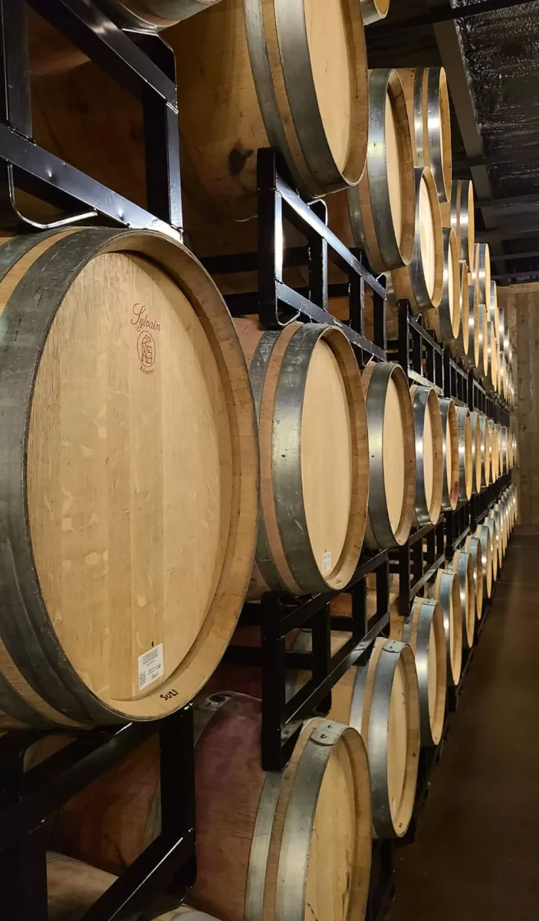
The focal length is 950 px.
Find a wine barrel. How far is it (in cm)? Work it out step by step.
Position in the image: (308, 457)
Opposite edges: (303, 325), (311, 590)
Apparent size = √((311 − 303)² + (590 − 325)²) = 265 px
True size ≈ 54.7 cm
Depth = focal length × true size ÷ apparent size = 950 × 54.7 ÷ 265 = 196.1 cm
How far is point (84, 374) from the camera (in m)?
1.301
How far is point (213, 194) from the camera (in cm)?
197.0
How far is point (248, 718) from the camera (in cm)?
207.0
